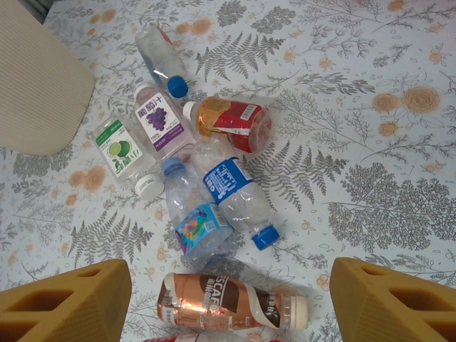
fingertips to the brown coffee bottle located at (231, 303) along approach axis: 134 millimetres
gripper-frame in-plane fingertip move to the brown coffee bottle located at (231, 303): 3 millimetres to the right / 185 millimetres down
